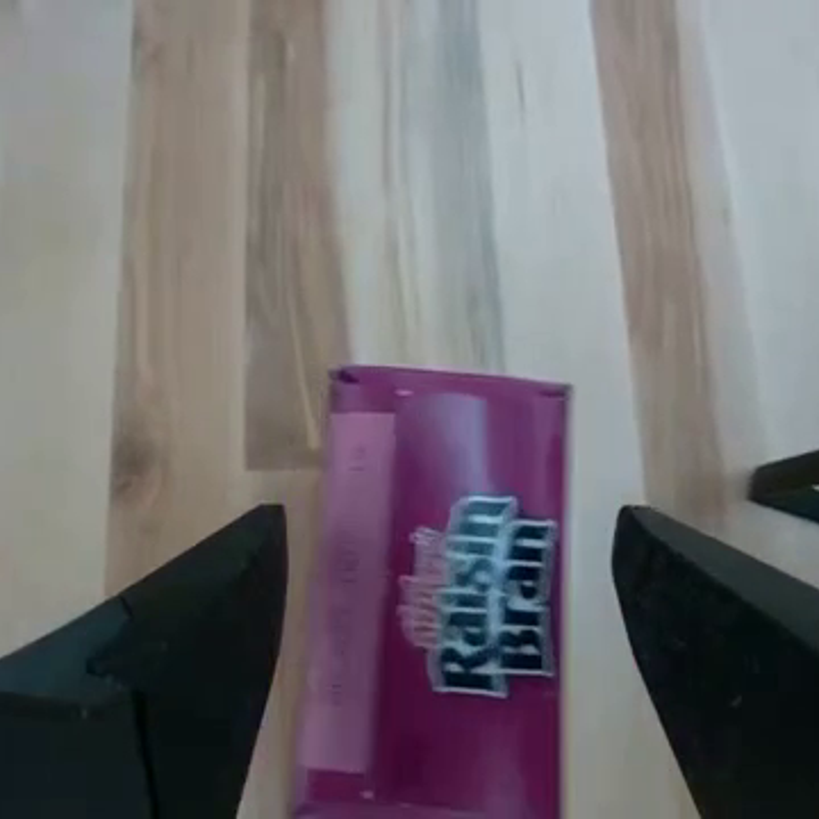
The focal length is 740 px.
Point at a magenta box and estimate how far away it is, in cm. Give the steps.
Pixel: (431, 706)
Edge pixels: (312, 590), (560, 603)
Apparent size = √((560 − 312)² + (603 − 590)²) = 248 px
Real size ≈ 3.8 cm
Depth = focal length × real size / apparent size = 740 × 3.8 / 248 = 11.3 cm
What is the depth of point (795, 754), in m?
0.069
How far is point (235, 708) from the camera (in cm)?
8.5
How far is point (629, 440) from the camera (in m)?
0.245
